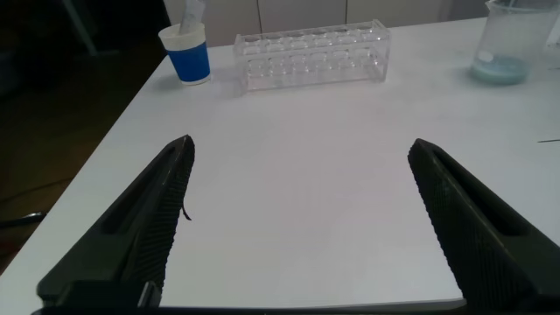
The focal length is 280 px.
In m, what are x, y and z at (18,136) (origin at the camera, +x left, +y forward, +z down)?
(1.819, 1.992, -0.148)

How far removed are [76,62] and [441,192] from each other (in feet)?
12.30

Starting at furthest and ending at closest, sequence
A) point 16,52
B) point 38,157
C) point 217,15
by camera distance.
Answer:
point 16,52 > point 38,157 > point 217,15

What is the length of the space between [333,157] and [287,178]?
62mm

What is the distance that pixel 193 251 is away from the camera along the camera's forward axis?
10.21 inches

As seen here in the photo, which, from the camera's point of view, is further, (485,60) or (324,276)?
(485,60)

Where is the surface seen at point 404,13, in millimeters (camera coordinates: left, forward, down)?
(-514, 1111, -567)

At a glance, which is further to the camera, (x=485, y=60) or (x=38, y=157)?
(x=38, y=157)

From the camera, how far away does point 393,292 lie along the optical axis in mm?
213

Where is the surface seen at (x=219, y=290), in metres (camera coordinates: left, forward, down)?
(0.045, 0.230, 0.109)

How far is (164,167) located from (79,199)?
0.30 m

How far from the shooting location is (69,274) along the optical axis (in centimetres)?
6.4

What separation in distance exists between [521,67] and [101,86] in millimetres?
2842

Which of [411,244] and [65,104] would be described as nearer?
[411,244]

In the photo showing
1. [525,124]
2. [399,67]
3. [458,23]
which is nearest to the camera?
[525,124]

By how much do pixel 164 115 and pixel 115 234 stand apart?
1.342 ft

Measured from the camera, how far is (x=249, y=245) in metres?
0.26

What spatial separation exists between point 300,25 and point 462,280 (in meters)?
1.40

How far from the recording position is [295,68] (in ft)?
1.48

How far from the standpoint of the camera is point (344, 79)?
466 millimetres

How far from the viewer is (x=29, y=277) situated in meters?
0.26

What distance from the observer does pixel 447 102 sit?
39.2 cm

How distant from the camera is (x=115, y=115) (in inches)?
80.95
